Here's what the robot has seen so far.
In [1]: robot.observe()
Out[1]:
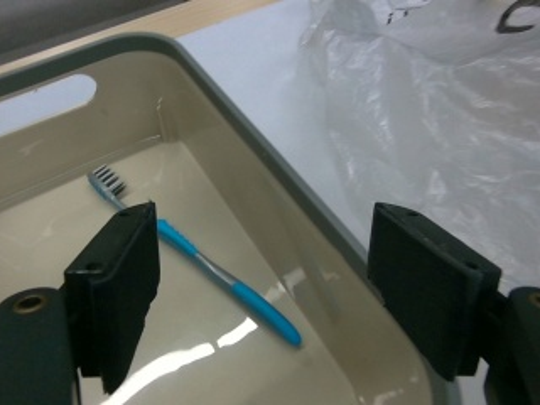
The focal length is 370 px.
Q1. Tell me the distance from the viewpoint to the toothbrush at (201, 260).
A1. About 22.5 centimetres from the camera.

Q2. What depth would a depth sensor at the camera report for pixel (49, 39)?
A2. The camera is 153.0 centimetres from pixel (49, 39).

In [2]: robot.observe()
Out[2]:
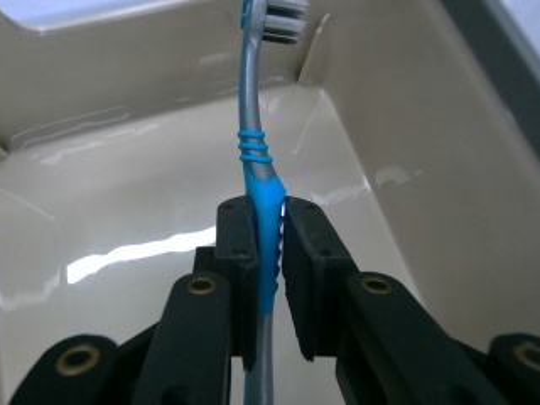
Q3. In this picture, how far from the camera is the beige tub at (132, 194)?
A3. It's 16.4 centimetres away.

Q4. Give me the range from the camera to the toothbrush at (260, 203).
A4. Approximately 8.9 centimetres.

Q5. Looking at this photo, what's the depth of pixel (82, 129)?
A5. 17.0 centimetres.

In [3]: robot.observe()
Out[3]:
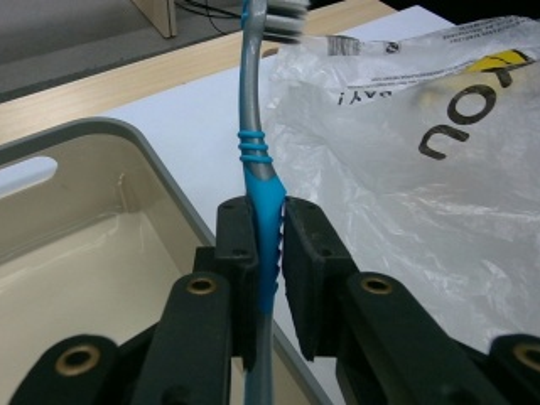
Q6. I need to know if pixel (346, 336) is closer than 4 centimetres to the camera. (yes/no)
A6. no

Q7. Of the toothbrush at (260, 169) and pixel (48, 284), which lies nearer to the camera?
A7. The closer one is the toothbrush at (260, 169).

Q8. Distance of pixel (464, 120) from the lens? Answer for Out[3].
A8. I'd say 24.3 centimetres.

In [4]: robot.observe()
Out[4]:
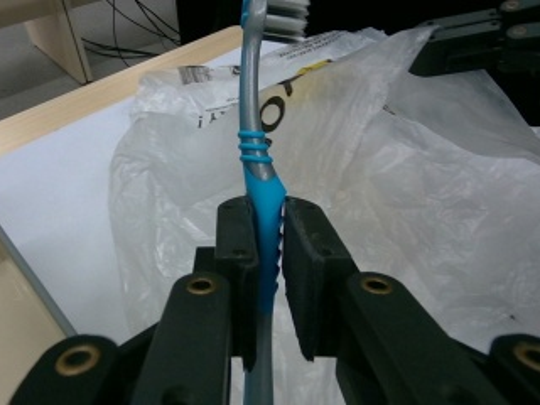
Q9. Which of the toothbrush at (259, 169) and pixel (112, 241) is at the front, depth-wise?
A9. The nearer one is the toothbrush at (259, 169).

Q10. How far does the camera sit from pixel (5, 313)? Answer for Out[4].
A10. It's 25.5 centimetres away.

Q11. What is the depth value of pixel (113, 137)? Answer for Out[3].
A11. Roughly 23.9 centimetres from the viewpoint.

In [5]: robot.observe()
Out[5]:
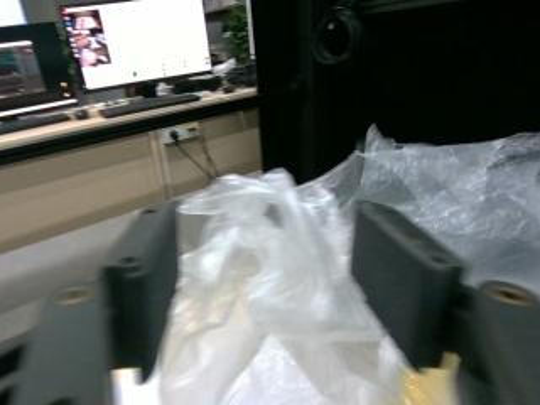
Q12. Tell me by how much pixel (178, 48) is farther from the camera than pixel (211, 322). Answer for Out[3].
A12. By about 162.2 centimetres.

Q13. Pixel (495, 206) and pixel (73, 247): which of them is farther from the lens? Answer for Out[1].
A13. Pixel (495, 206) lies farther out.

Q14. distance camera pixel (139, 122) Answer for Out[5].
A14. Roughly 106.3 centimetres from the viewpoint.

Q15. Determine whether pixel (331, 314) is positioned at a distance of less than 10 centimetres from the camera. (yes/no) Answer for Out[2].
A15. yes

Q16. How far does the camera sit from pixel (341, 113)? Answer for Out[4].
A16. It's roughly 20.7 centimetres from the lens.

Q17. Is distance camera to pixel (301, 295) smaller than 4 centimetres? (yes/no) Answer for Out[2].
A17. no

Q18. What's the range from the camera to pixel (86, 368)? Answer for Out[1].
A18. Looks like 6.7 centimetres.

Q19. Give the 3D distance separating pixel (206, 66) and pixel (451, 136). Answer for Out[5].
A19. Looks like 116.2 centimetres.

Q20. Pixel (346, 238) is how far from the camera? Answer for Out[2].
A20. About 16.8 centimetres from the camera.

